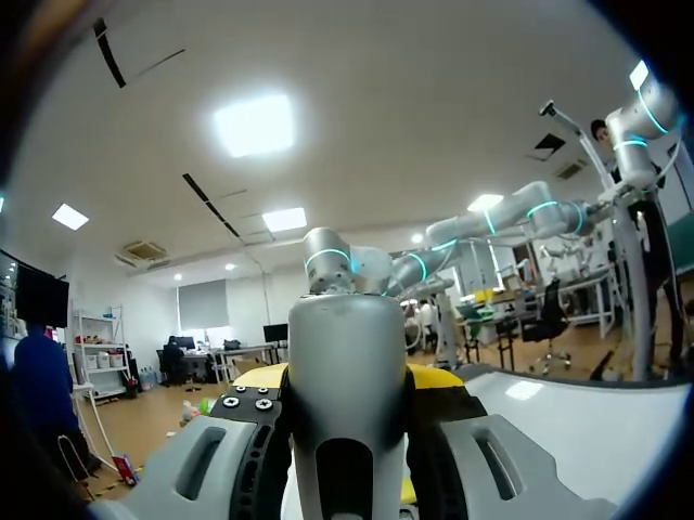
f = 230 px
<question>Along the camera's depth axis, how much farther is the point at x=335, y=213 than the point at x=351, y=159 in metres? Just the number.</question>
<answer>1.19</answer>
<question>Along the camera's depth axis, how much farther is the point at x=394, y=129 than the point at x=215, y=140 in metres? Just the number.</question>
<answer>0.41</answer>
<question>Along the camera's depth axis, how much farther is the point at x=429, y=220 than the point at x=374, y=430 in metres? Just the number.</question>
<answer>4.30</answer>
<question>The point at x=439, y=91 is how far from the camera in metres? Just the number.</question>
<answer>1.44</answer>
